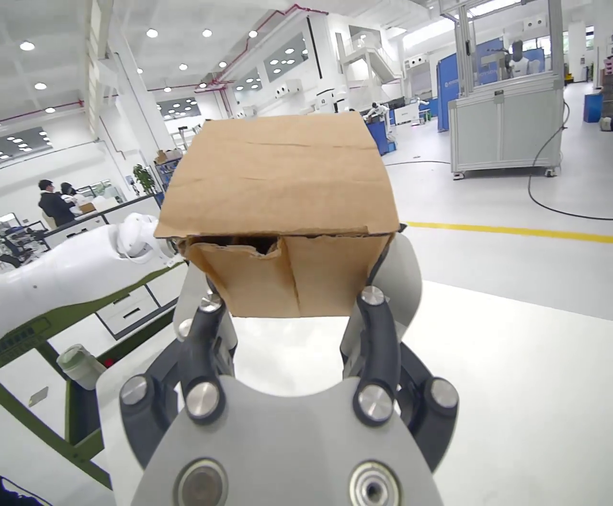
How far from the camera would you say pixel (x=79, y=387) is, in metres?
0.706 m
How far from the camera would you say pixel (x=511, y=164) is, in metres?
2.184 m
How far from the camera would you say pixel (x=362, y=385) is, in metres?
0.061 m
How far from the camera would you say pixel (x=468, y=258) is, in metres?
1.425 m
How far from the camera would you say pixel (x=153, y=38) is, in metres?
4.901 m
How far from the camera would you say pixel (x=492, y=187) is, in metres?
2.146 m
